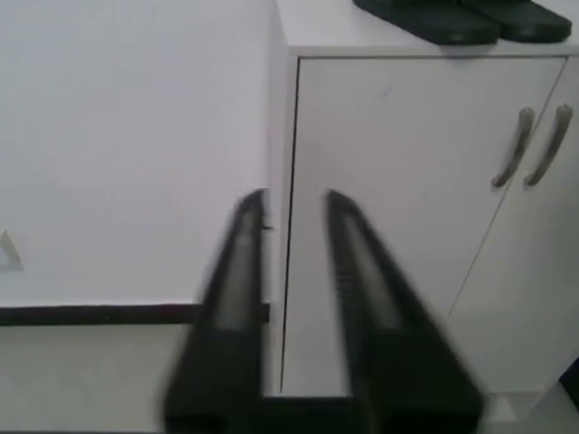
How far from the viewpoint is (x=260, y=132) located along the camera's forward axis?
2.119 ft

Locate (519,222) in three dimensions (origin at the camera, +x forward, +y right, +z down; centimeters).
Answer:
(47.5, 25.3, 0.6)

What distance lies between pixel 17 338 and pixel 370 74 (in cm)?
91.2

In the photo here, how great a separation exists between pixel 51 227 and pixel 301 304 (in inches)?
19.52

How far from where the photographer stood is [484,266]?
518 mm

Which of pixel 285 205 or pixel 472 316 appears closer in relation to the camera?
pixel 285 205

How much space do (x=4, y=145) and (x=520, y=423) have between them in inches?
42.00

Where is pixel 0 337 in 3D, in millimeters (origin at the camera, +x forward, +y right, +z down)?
(852, -627, 261)

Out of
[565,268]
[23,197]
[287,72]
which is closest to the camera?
[287,72]

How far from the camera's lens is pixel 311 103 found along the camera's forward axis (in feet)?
1.15

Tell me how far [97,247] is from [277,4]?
555 mm

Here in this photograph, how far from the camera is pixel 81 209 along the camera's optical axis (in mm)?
705

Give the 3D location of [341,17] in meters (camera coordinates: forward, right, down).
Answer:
(0.398, 0.048, -0.190)

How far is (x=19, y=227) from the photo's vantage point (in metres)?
0.72

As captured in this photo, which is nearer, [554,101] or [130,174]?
[554,101]

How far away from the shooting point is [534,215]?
47.2 centimetres

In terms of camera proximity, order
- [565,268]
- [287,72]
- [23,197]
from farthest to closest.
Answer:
[23,197], [565,268], [287,72]

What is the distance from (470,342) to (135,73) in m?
0.62

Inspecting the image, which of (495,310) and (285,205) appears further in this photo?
(495,310)

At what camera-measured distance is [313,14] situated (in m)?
0.40

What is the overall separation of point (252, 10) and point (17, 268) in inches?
25.87

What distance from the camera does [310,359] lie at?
2.045ft

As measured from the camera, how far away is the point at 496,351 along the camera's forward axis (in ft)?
2.13
